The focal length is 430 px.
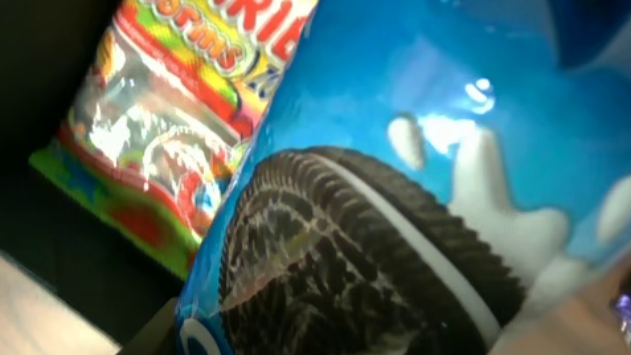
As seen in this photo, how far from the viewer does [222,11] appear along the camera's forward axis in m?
0.185

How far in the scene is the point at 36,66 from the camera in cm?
18.3

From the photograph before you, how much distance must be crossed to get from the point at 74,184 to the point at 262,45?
127mm

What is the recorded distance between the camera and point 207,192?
206 mm

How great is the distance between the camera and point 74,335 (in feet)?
0.952

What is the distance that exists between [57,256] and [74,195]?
0.129ft

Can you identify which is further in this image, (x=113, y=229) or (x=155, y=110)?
(x=113, y=229)

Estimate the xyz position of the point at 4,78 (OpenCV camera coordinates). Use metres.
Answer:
(-0.132, -0.042, 0.172)

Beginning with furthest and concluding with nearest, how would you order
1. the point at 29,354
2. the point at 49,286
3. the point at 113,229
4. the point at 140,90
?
1. the point at 29,354
2. the point at 113,229
3. the point at 140,90
4. the point at 49,286

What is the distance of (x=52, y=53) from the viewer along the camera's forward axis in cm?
18.6

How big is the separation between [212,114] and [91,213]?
91mm

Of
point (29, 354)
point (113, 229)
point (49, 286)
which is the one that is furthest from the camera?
point (29, 354)

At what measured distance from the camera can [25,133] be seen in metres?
0.204

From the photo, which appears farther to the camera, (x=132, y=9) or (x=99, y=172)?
(x=99, y=172)

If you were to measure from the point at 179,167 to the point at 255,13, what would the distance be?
8.1 cm

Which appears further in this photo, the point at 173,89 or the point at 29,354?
the point at 29,354

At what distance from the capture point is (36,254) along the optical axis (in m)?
0.188

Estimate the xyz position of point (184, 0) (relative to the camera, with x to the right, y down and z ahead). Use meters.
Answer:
(-0.059, -0.079, 0.188)

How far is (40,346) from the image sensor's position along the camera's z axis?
0.300 metres

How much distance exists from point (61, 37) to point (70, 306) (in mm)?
120

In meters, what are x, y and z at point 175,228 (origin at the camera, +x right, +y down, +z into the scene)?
(-0.072, 0.026, 0.215)

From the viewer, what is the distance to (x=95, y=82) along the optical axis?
0.207 meters

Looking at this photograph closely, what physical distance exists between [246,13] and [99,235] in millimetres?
137
